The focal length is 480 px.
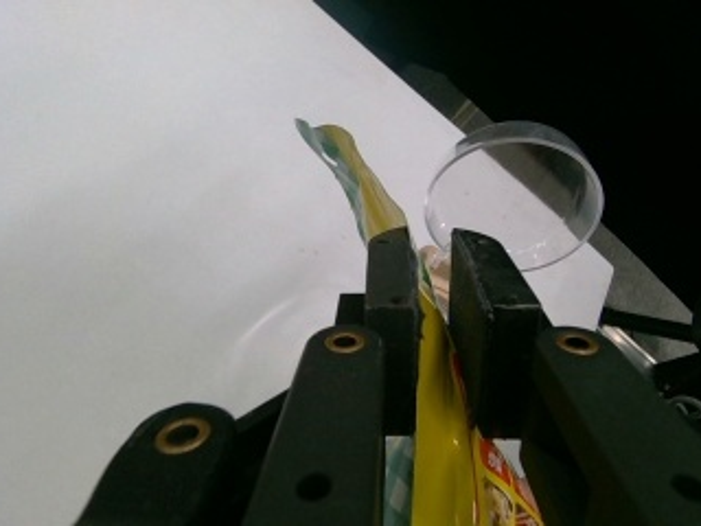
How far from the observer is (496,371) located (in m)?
0.080

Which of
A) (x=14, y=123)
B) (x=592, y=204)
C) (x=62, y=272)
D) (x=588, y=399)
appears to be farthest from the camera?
(x=14, y=123)

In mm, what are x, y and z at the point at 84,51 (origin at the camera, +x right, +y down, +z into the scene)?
(-181, -145, 334)

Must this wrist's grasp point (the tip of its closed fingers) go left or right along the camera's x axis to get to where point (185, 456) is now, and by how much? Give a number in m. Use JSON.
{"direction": "left", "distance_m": 0.037}

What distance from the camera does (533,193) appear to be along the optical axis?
0.219 meters

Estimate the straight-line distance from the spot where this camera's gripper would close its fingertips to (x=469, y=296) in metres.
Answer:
0.024

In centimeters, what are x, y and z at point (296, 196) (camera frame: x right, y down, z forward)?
(-3.9, -4.9, 35.1)

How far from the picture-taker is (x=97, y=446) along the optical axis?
243mm

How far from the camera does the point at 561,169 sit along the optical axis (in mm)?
200

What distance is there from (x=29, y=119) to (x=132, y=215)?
3.36 inches

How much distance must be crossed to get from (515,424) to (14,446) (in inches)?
9.64

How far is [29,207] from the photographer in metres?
0.278

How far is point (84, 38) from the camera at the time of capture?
1.109 feet

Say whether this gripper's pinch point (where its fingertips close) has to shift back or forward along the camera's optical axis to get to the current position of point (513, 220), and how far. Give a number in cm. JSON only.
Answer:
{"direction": "forward", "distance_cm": 11.8}

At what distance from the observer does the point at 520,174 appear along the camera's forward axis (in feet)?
0.694

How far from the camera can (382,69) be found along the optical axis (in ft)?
1.472

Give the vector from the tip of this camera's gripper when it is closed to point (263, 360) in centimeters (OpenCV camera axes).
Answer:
(-7.0, 5.3, 18.1)

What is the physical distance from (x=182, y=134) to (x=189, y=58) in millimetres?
73

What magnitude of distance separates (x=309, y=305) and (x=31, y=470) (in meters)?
0.166

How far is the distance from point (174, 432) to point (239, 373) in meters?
0.231

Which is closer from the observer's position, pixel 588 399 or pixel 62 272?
pixel 588 399

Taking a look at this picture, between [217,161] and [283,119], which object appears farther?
[283,119]

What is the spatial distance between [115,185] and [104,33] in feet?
0.410

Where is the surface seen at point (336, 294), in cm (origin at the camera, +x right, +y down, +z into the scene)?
(-0.9, 2.2, 33.0)

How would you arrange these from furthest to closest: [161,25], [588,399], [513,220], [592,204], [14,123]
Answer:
[161,25], [14,123], [513,220], [592,204], [588,399]

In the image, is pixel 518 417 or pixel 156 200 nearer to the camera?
pixel 518 417

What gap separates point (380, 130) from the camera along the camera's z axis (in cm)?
41.3
